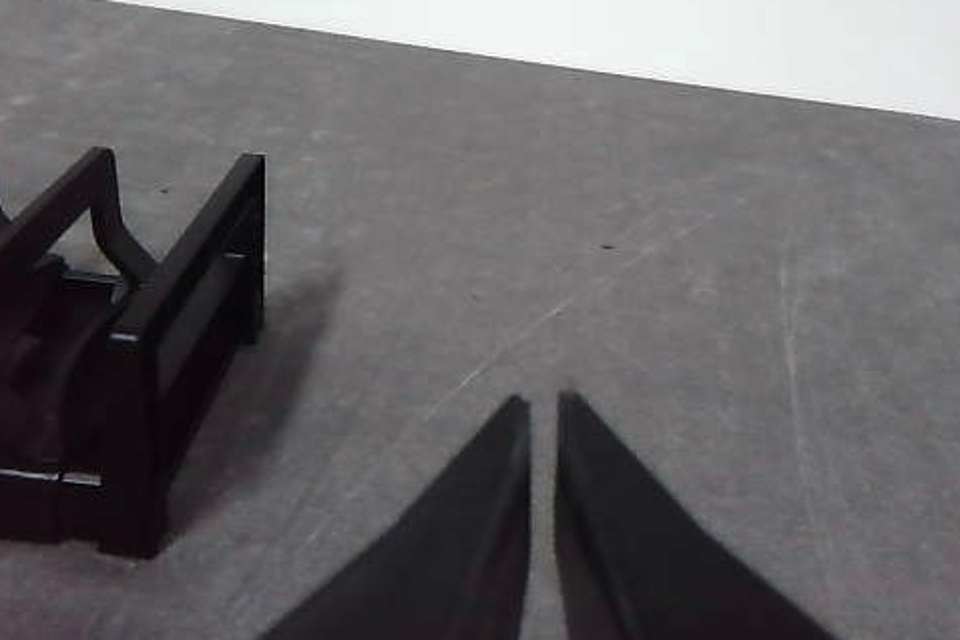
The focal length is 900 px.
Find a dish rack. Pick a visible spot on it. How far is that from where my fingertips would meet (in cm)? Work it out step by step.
Where the fingertips would meet: pixel (547, 424), depth: about 12.3 cm
Dish rack: pixel (143, 352), depth: about 23.5 cm
Ahead = object depth - fingertip depth = 23.5 - 12.3 = 11.2 cm
Right of the fingertips: about -10.4 cm
Down from the fingertips: about 0.8 cm
Distance = sqrt(ahead^2 + right^2 + down^2) = sqrt(11.2^2 + (-10.4)^2 + 0.8^2) = 15.3 cm
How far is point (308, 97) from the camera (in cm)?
59.6
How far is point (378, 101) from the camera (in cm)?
60.6
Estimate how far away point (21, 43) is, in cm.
60.3
